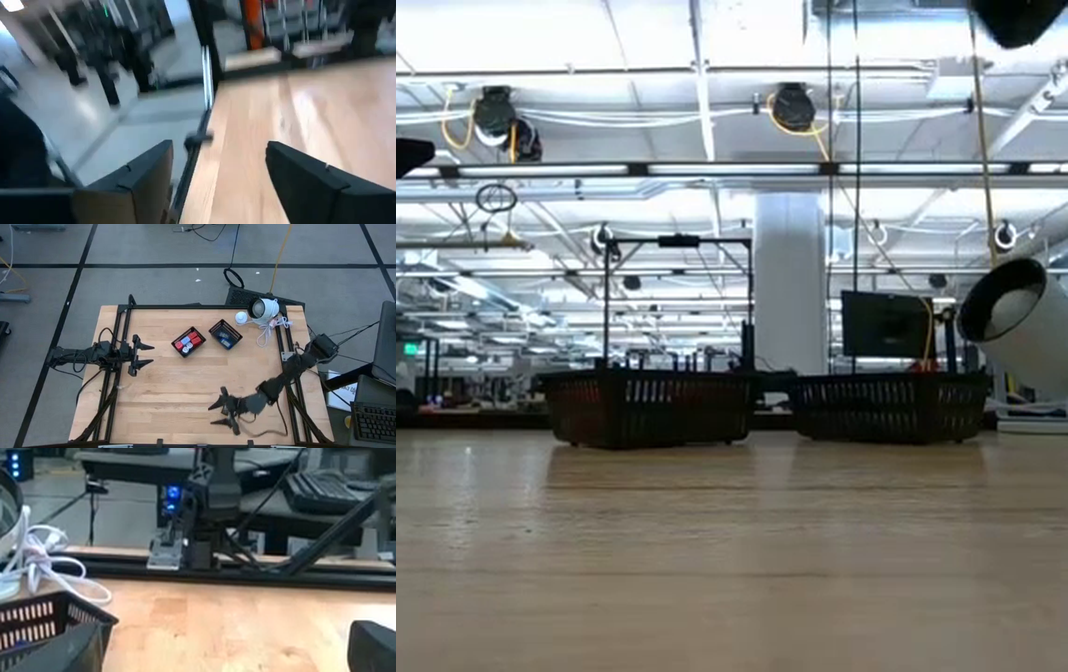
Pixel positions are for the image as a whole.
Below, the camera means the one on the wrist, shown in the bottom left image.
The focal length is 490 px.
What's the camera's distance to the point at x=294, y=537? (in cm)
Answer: 107.3 cm
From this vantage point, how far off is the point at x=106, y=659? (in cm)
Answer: 52.5 cm
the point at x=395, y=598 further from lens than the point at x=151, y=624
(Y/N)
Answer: Y
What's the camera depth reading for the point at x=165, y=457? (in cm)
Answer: 123.4 cm
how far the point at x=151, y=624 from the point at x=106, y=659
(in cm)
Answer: 10.5 cm
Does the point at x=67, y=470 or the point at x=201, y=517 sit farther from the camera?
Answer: the point at x=67, y=470
